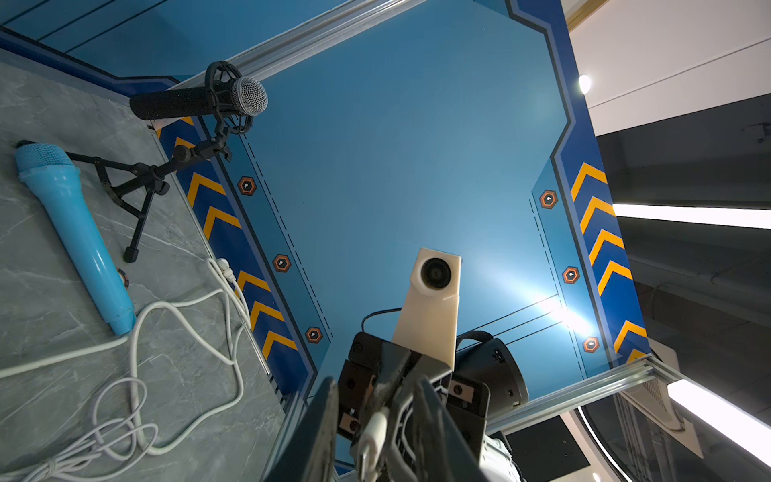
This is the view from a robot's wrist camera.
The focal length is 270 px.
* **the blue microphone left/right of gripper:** left
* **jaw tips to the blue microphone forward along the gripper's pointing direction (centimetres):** 24.0
